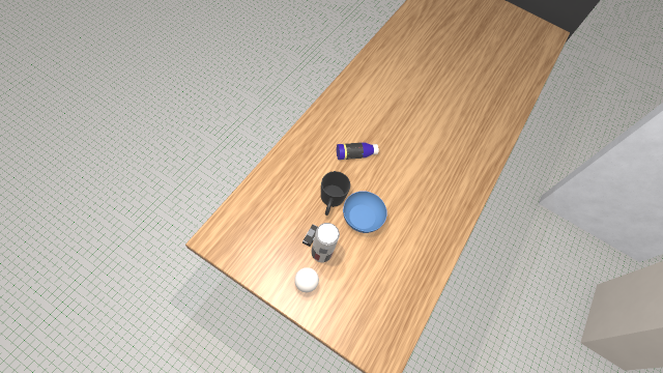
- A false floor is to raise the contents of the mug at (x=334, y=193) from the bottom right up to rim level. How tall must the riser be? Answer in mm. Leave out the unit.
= 65
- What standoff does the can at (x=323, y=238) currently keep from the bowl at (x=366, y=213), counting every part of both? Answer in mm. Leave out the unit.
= 63
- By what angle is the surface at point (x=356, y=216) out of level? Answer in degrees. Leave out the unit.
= 0
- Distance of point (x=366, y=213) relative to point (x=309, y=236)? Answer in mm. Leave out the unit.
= 168
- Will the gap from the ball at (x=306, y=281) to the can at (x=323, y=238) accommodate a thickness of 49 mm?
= Nope
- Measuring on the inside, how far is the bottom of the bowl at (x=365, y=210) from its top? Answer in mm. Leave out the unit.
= 37
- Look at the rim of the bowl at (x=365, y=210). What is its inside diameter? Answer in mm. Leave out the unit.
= 111
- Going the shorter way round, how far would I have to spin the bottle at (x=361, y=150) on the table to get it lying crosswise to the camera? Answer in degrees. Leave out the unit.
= 10
